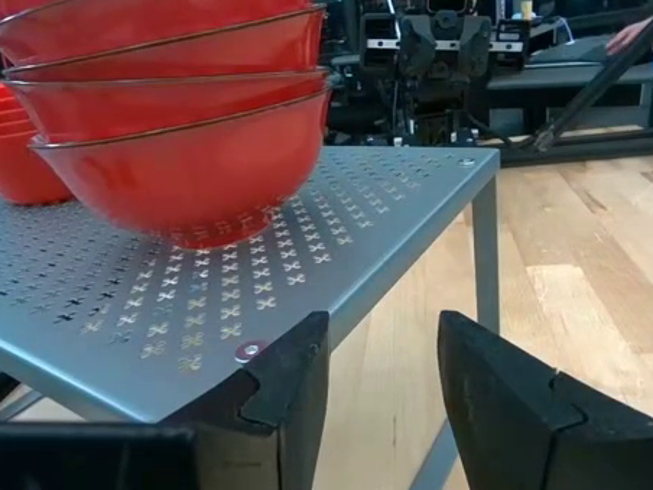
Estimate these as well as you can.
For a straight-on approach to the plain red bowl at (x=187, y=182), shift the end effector 69 mm to the left and 19 mm up.
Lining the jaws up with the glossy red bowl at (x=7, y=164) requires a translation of 213 mm to the left and 8 mm up.
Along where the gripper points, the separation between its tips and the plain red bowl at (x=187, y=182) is 74 mm.
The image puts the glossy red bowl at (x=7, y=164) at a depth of 278 mm.
